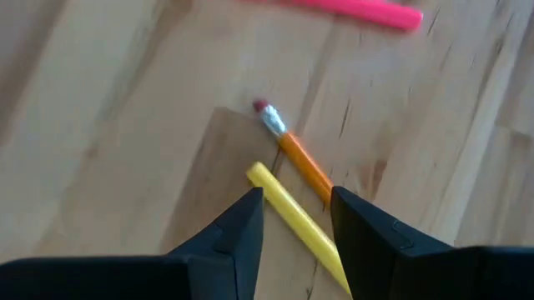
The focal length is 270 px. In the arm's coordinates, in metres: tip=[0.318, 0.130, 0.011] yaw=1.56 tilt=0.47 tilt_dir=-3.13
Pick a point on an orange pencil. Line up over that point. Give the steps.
Orange pencil: at (302, 165)
Where the gripper would land: (294, 194)
Gap right in the image ≈ 0.004 m
Gap up in the image ≈ 0.013 m
Image right, in the arm's axes = (cos(yaw), sin(yaw)) = (cos(1.56), sin(1.56)) = (0.011, 1.000)
Image up, in the arm's axes = (-sin(yaw), cos(yaw)) = (-1.000, 0.011)
Move = gap right × image right + gap up × image up = 0.004 × (0.011, 1.000) + 0.013 × (-1.000, 0.011) = (-0.013, 0.004) m
Goal = tip + move = (0.318, 0.130) + (-0.013, 0.004) = (0.305, 0.134) m
Length of the move = √((-0.013)² + 0.004²) = 0.014 m
Lined up already (within 0.02 m)? 0.014 < 0.02, so yes
